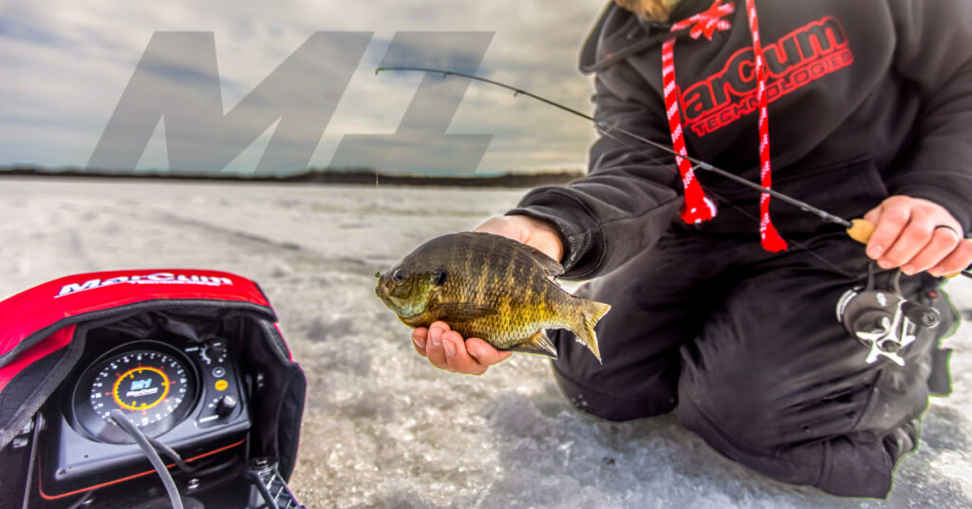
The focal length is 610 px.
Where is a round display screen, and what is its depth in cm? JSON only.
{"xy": [135, 391], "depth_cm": 45.1}
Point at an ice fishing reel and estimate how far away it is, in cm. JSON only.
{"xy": [884, 316], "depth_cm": 57.1}
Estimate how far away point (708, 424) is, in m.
0.622
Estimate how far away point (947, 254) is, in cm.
53.4
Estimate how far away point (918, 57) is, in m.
0.646
